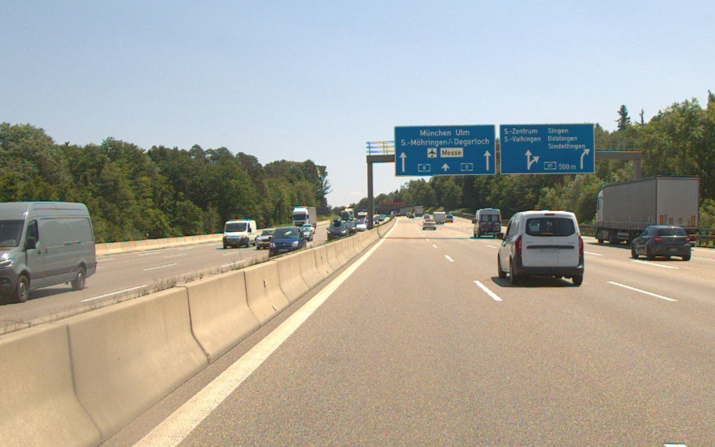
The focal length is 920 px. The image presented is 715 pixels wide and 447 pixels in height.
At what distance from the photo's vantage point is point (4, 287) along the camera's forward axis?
2541 cm

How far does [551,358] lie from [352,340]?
2.75 meters

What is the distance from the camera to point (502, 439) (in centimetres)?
643

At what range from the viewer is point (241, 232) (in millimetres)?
77111

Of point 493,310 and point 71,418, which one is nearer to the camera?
point 71,418

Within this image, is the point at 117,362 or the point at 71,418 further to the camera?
the point at 117,362

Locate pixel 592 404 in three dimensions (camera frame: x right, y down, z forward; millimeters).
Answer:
(2002, 1472, 7720)

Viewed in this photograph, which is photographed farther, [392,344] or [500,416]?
[392,344]

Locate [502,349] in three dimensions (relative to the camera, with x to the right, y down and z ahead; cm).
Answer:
(174, 144, 1091)

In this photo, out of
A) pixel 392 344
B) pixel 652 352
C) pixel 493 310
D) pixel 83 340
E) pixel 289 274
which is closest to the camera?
pixel 83 340

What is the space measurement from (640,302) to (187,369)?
1084 cm

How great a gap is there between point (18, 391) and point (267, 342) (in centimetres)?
617

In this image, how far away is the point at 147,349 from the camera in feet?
27.0

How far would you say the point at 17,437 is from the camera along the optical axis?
17.9 ft

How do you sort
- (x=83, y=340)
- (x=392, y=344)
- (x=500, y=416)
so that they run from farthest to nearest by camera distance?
(x=392, y=344) → (x=500, y=416) → (x=83, y=340)

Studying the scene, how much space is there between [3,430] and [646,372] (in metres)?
6.30

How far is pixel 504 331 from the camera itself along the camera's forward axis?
12.7 m

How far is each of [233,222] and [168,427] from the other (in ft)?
236

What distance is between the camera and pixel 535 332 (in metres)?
12.8

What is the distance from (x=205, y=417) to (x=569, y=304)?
10.8 metres

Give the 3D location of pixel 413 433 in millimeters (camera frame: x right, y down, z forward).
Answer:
(400, 1445, 6625)

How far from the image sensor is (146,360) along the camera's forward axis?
816 centimetres

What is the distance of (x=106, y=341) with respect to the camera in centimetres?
720
